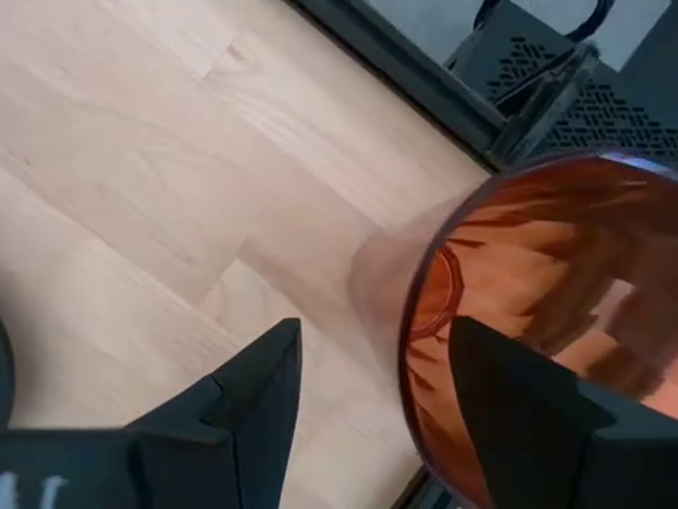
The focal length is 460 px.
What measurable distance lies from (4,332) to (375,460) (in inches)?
7.95

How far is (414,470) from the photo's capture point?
0.254 metres

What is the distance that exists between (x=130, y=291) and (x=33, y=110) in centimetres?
10.2

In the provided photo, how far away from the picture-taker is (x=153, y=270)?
0.232 m

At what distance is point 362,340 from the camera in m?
0.248

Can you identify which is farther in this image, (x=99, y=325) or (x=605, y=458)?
(x=99, y=325)

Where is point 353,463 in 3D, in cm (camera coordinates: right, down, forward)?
(0.8, 11.5, 24.9)

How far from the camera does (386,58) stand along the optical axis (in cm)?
23.2

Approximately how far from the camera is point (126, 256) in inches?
9.04

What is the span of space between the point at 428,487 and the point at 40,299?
0.225 metres

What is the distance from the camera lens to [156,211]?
9.10 inches

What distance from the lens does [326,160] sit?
0.794 feet

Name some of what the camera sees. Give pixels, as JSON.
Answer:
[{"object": "amber cup", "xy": [610, 311]}]

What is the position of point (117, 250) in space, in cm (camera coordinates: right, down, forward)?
(-11.4, -0.2, 22.9)

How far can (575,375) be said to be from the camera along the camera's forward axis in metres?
0.074

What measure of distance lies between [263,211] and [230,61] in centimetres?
8.0

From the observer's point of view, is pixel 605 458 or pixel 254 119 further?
pixel 254 119
